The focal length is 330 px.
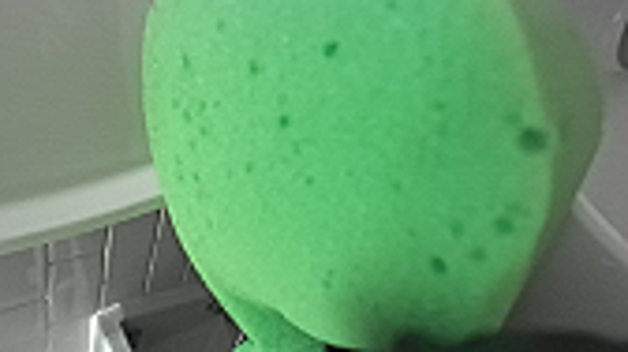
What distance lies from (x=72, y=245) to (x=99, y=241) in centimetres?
3.6

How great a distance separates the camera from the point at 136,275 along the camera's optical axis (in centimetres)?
63.3

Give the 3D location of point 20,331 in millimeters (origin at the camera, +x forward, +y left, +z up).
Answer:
(541, 476, -255)

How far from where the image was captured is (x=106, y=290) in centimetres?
60.7

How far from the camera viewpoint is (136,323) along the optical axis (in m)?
0.66

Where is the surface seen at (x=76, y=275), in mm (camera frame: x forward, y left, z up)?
(546, 384, -162)

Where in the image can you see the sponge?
(353,177)

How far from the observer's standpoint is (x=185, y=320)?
0.76m

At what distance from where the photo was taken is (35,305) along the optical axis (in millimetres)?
530

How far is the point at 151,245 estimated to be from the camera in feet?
2.00

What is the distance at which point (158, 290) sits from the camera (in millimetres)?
703

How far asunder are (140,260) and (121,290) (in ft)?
0.26

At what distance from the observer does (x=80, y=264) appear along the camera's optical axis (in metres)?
0.54
